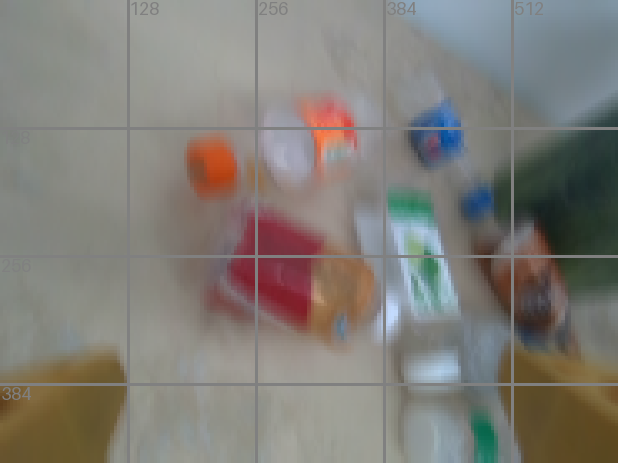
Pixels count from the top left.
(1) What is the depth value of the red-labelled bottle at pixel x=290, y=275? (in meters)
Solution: 0.196 m
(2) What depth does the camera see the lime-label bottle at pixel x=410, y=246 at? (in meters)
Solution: 0.281 m
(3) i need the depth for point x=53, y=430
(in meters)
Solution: 0.071 m
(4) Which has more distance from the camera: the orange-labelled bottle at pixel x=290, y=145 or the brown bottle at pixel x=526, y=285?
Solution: the brown bottle
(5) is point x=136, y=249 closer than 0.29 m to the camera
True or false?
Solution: true
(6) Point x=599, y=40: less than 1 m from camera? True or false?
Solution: true
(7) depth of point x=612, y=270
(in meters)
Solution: 0.375 m
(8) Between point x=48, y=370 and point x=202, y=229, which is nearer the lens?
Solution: point x=48, y=370
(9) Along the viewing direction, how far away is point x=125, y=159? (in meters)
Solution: 0.232 m
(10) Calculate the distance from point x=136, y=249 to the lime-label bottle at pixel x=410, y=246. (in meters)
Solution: 0.188 m
